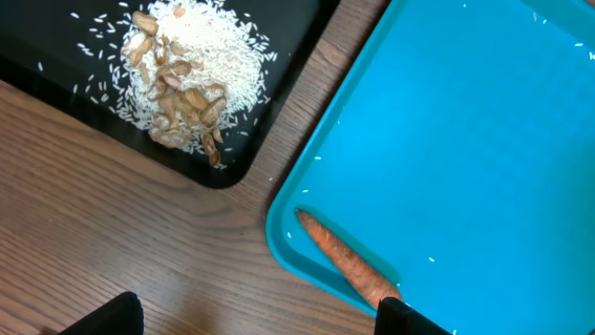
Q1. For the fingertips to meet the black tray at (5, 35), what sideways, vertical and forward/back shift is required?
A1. Estimate: 20.4 cm left, 6.4 cm up and 22.5 cm forward.

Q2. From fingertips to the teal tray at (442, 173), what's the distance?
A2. 26.3 cm, roughly.

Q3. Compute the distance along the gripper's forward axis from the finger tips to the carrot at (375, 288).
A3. The carrot at (375, 288): 15.6 cm.

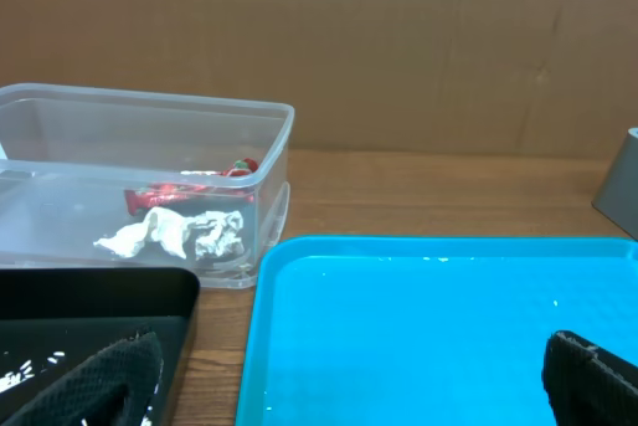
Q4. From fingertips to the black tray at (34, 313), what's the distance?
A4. 30.9 cm, roughly.

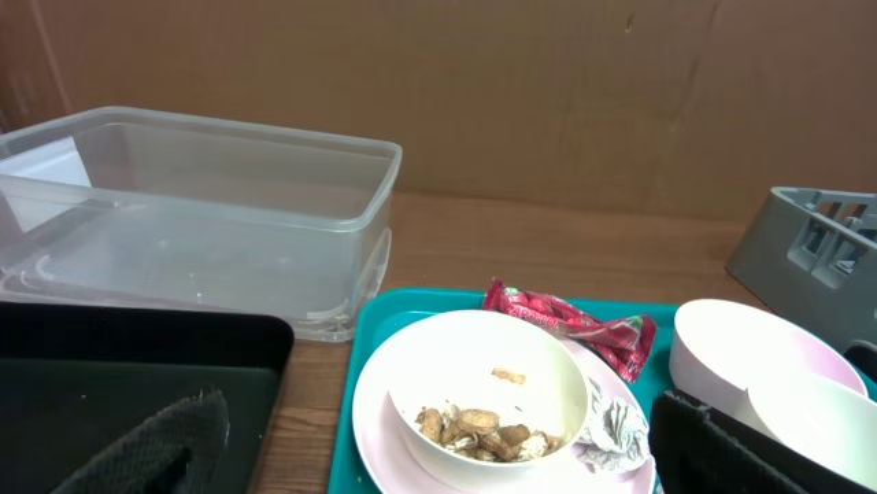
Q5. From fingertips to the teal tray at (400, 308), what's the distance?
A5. 28.6 cm, roughly.

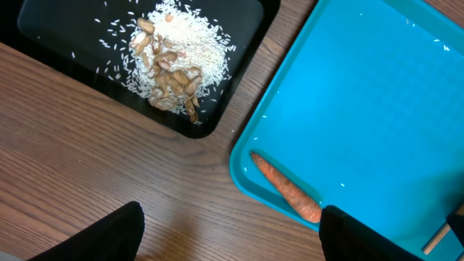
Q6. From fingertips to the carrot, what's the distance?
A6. 23.0 cm, roughly.

